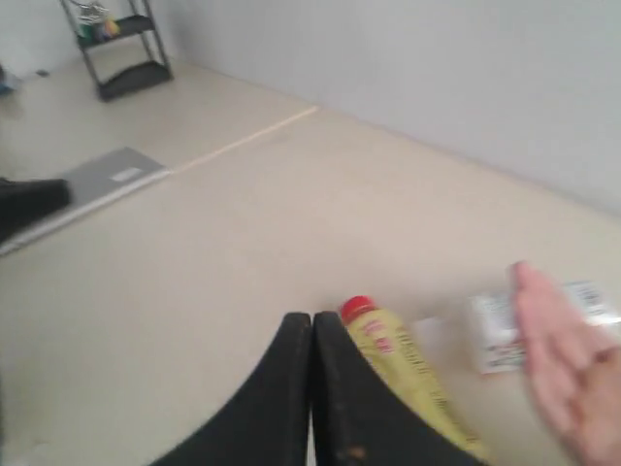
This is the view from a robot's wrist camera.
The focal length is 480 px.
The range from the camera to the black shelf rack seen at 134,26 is 1301 millimetres.
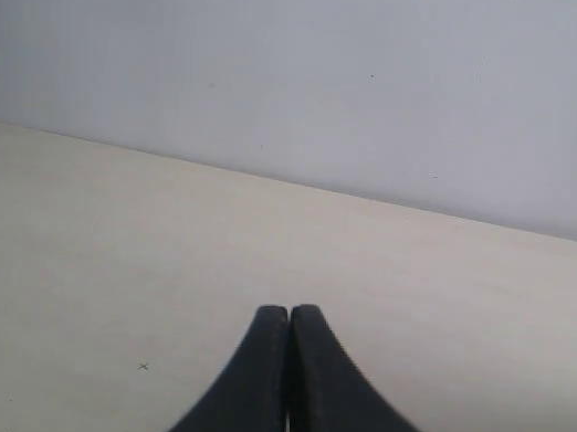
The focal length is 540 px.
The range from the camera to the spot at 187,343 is 494 millimetres.
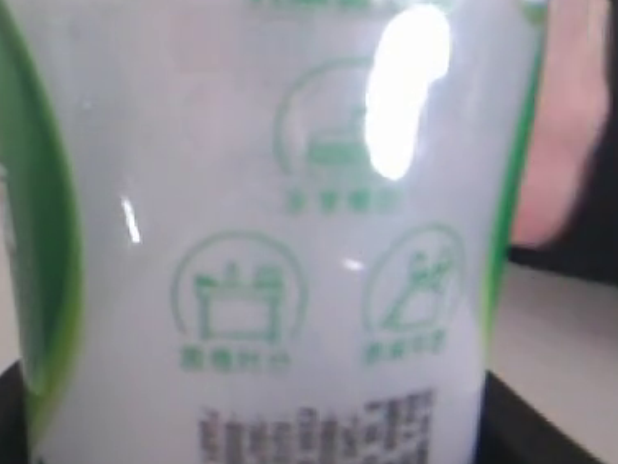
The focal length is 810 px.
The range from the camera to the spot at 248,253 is 69 millimetres.
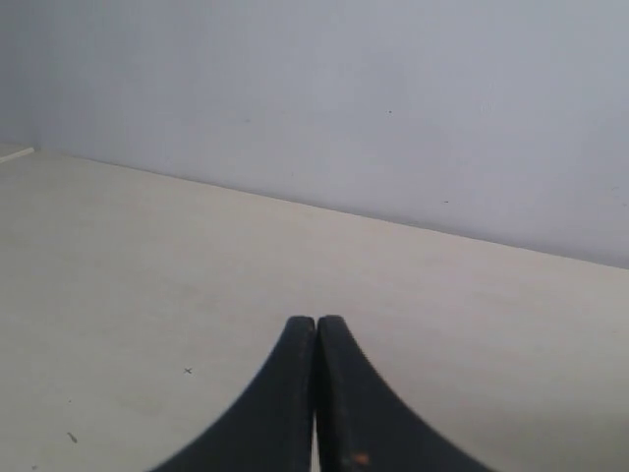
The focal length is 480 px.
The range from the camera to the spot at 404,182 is 716 millimetres.
